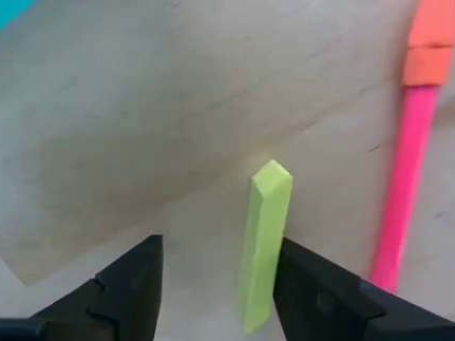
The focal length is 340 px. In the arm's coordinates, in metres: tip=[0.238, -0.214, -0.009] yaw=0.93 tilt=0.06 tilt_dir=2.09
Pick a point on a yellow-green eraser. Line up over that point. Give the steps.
Yellow-green eraser: pixel (266, 243)
Where the gripper would land: (220, 245)
Gap right in the image ≈ 0.012 m
Gap up in the image ≈ 0.008 m
Image right, in the arm's axes = (cos(yaw), sin(yaw)) = (cos(0.93), sin(0.93)) = (0.598, 0.802)
Image up, in the arm's axes = (-sin(yaw), cos(yaw)) = (-0.802, 0.598)
Move = gap right × image right + gap up × image up = 0.012 × (0.598, 0.802) + 0.008 × (-0.802, 0.598) = (0.001, 0.014) m
Target = tip + move = (0.238, -0.214) + (0.001, 0.014) = (0.239, -0.200) m
Distance to move = √(0.001² + 0.014²) = 0.014 m
Lined up already (within 0.02 m)? 0.014 < 0.02, so yes
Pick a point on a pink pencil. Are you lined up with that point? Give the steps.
Pink pencil: pixel (408, 158)
Where the gripper would land: (220, 245)
Gap right in the image ≈ 0.056 m
Gap up in the image ≈ 0.030 m
Image right, in the arm's axes = (cos(yaw), sin(yaw)) = (cos(0.93), sin(0.93)) = (0.598, 0.802)
Image up, in the arm's axes = (-sin(yaw), cos(yaw)) = (-0.802, 0.598)
Move = gap right × image right + gap up × image up = 0.056 × (0.598, 0.802) + 0.030 × (-0.802, 0.598) = (0.009, 0.063) m
Target = tip + move = (0.238, -0.214) + (0.009, 0.063) = (0.247, -0.151) m
Distance to move = √(0.009² + 0.063²) = 0.064 m
Lined up (within 0.02 m)? 0.064 ≥ 0.02, so no
